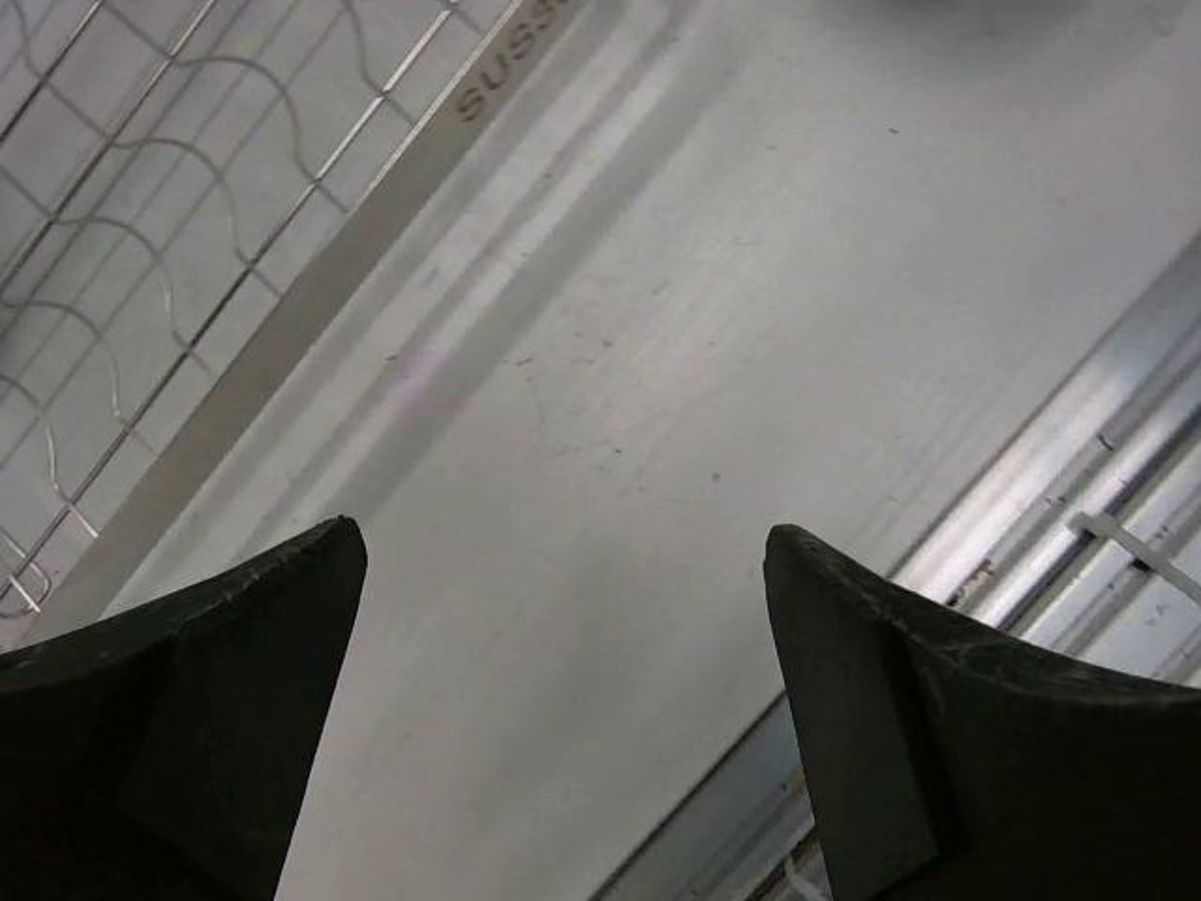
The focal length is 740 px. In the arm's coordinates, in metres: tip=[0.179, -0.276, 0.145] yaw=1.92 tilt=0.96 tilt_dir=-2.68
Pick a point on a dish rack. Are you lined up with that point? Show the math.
Dish rack: pixel (214, 160)
Where the gripper would land if it went straight down: (630, 525)
Offset right in the picture ≈ -0.183 m
Offset up in the picture ≈ 0.159 m
Picture right, in the arm's axes = (cos(yaw), sin(yaw)) = (cos(1.92), sin(1.92)) = (-0.342, 0.940)
Picture up, in the arm's axes = (-sin(yaw), cos(yaw)) = (-0.940, -0.342)
Move = offset right × picture right + offset up × picture up = -0.183 × (-0.342, 0.940) + 0.159 × (-0.940, -0.342) = (-0.087, -0.226) m
New position = tip + move = (0.179, -0.276) + (-0.087, -0.226) = (0.092, -0.502) m
Distance to move = √((-0.087)² + (-0.226)²) = 0.242 m
Lined up (within 0.02 m)? 0.242 ≥ 0.02, so no
